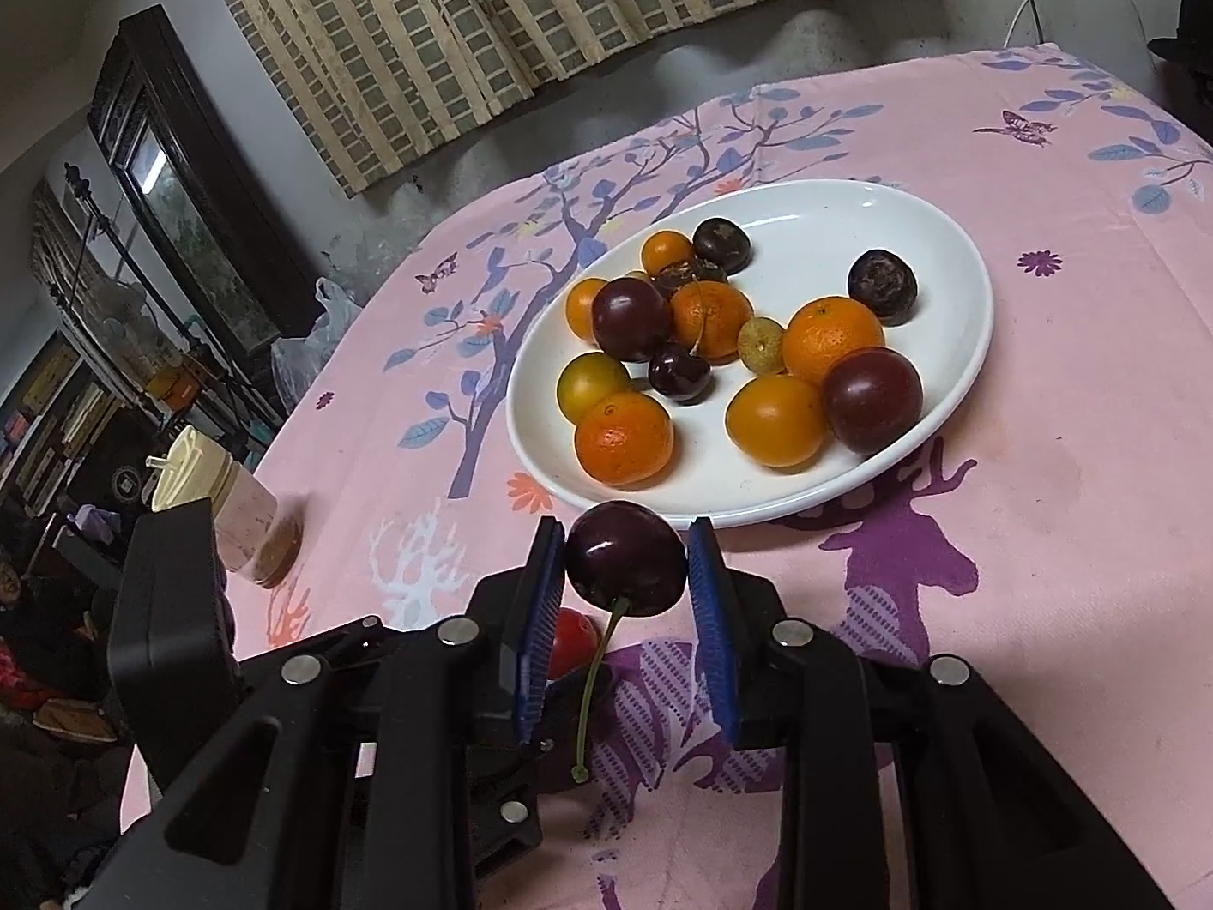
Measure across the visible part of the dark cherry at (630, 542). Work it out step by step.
Physical span ≈ 2.5 cm
Opposite edges: (614, 609), (640, 506)
Apparent span = √((640 - 614)² + (609 - 506)²) = 106 px
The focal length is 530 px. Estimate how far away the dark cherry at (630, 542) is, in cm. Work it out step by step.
Depth = focal length · physical span / apparent span = 530 · 2.5 / 106 = 12.5 cm
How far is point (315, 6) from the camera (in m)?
0.778
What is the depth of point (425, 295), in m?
0.551
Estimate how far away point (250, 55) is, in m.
0.940
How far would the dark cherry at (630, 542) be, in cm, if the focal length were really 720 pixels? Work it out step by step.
Depth = focal length · physical span / apparent span = 720 · 2.5 / 106 = 17.0 cm
